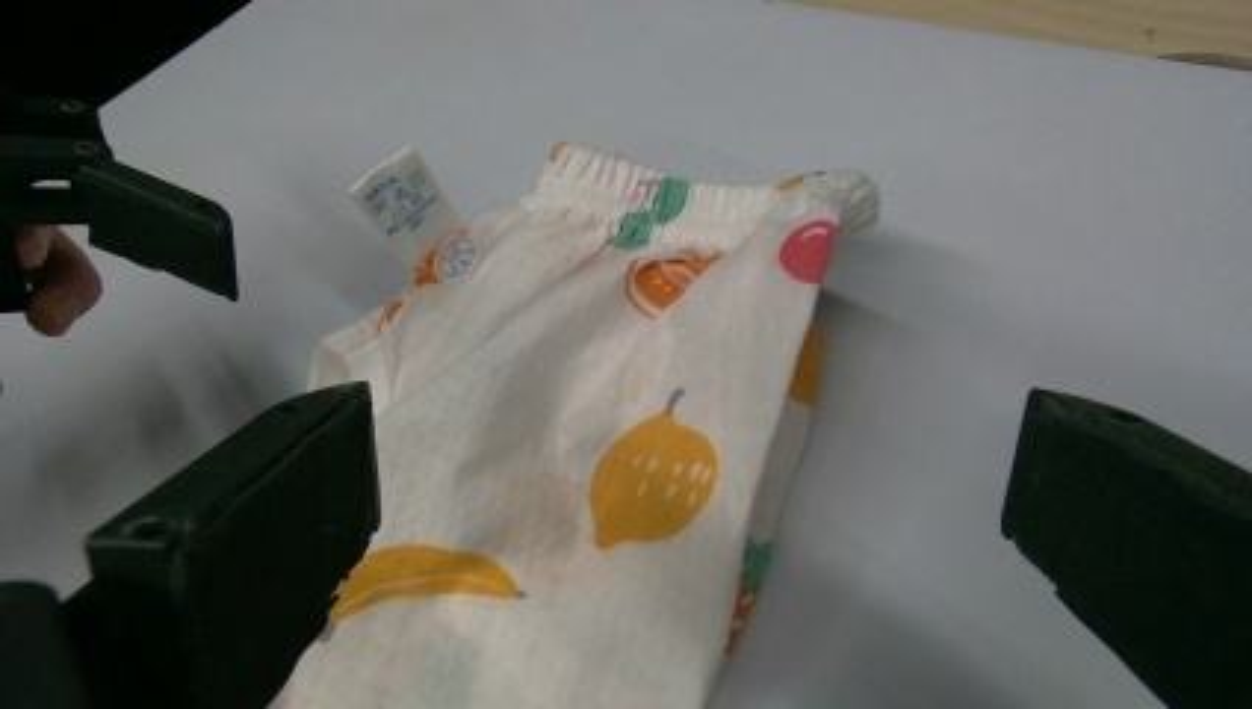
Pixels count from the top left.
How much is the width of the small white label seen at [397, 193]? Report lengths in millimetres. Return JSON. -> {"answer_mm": 19}
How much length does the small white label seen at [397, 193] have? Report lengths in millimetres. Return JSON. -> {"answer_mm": 27}
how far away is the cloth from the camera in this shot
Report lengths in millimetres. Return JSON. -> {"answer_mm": 157}
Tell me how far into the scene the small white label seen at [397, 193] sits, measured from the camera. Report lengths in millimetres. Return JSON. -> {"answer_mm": 170}
